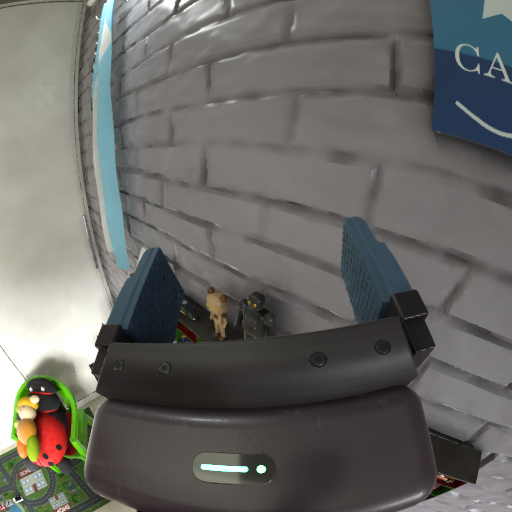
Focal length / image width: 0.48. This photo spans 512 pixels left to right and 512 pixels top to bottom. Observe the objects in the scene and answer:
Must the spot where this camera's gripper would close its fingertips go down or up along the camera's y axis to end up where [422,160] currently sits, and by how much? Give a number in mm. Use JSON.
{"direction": "up", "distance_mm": 90}

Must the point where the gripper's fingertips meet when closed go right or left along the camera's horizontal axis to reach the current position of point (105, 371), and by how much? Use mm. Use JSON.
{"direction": "left", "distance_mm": 48}

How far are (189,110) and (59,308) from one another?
123.3 centimetres

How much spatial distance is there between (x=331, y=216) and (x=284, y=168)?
81mm

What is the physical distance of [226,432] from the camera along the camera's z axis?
0.047 metres

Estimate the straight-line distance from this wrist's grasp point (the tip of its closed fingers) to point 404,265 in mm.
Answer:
182

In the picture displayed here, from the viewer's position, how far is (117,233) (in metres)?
0.602

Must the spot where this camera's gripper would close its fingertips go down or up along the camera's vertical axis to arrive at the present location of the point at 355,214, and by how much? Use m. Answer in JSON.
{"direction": "up", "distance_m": 0.046}

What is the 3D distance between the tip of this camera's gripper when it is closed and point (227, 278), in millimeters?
306

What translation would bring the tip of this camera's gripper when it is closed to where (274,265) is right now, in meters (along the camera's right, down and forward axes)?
(0.027, 0.011, 0.214)

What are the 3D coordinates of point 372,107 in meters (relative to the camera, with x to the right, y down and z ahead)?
(0.113, -0.144, 0.190)

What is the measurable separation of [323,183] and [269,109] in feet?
0.373

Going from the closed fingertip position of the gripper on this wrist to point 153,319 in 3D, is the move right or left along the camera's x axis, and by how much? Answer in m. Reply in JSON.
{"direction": "left", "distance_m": 0.047}

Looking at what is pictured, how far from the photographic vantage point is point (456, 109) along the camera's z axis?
0.414 feet

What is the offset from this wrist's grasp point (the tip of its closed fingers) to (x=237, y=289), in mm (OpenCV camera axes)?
(-31, 56, 290)

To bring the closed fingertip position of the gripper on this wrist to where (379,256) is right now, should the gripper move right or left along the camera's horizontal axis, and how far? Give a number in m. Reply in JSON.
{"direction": "right", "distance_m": 0.050}

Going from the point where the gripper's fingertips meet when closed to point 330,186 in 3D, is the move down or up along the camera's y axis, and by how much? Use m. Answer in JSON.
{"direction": "up", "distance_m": 0.078}

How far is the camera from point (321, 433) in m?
0.043

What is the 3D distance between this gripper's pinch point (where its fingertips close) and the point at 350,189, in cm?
16.2

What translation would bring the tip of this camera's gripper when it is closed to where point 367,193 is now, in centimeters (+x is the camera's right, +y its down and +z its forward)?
(11.5, -6.6, 9.8)
